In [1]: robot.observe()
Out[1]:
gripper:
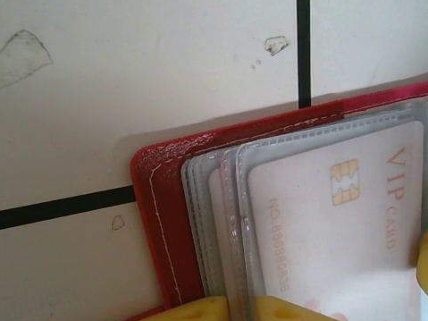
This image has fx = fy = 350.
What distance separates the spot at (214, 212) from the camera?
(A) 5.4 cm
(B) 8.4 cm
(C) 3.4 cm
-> (B)
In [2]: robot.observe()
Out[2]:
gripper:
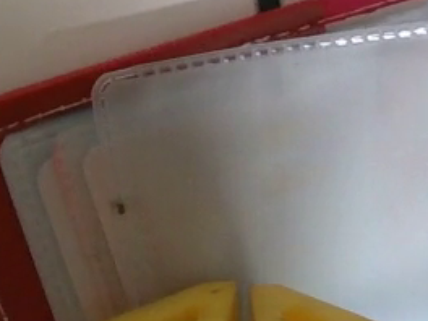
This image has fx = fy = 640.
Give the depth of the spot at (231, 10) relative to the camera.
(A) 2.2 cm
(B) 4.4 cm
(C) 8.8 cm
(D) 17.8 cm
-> (C)
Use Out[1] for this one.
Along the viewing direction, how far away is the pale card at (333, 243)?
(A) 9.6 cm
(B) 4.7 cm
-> (A)
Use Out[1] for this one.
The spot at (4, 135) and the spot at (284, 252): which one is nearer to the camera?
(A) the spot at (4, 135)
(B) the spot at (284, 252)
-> (A)
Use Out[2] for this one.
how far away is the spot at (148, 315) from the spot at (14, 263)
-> 2.2 cm
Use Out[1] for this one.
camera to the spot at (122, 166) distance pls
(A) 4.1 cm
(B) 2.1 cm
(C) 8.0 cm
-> (C)
